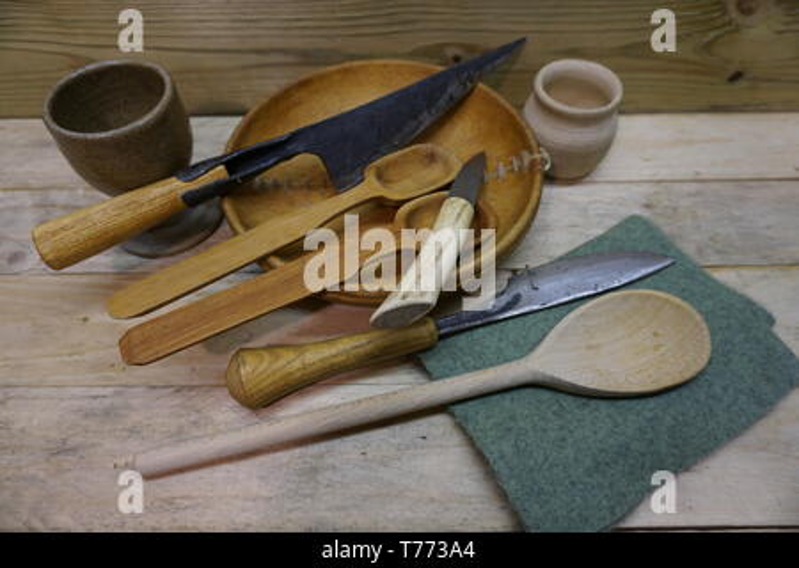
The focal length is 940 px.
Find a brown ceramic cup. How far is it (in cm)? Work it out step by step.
Location: (128, 141)
Edge pixels: (82, 68), (192, 245)
Size in the image = √((192 − 82)² + (245 − 68)²) = 208 px
True size ≈ 11.7 cm
Depth = focal length × true size ÷ size in the image = 940 × 11.7 ÷ 208 = 52.9 cm
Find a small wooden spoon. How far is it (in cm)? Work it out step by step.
Location: (560, 359)
Edge pixels: (118, 465), (704, 327)
Size in the image = √((704 − 118)² + (465 − 327)²) = 602 px
True size ≈ 31.7 cm
Depth = focal length × true size ÷ size in the image = 940 × 31.7 ÷ 602 = 49.5 cm
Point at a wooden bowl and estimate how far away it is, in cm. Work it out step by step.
Location: (450, 132)
Edge pixels: (229, 149), (535, 153)
Size in the image = √((535 − 229)² + (153 − 149)²) = 306 px
True size ≈ 19.0 cm
Depth = focal length × true size ÷ size in the image = 940 × 19.0 ÷ 306 = 58.4 cm
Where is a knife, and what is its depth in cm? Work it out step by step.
Location: (249, 162)
Edge pixels: (36, 247), (522, 41)
Size in the image = √((522 − 36)² + (247 − 41)²) = 528 px
True size ≈ 30.6 cm
Depth = focal length × true size ÷ size in the image = 940 × 30.6 ÷ 528 = 54.5 cm
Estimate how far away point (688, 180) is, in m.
0.60
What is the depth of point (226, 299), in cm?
49.6
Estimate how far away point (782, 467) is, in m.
0.49
